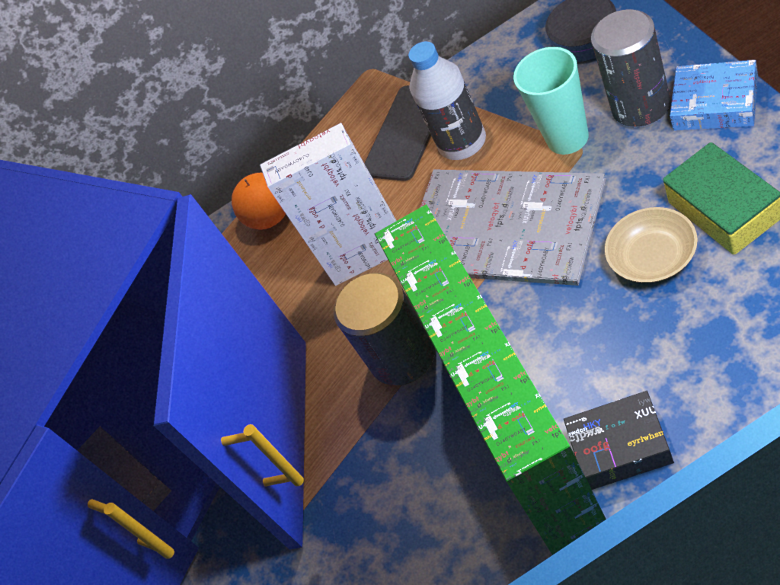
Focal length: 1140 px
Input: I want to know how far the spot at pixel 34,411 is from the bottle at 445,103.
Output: About 0.56 meters, straight-line.
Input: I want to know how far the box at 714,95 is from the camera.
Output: Its depth is about 1.23 meters.
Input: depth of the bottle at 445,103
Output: Maybe 1.27 meters.
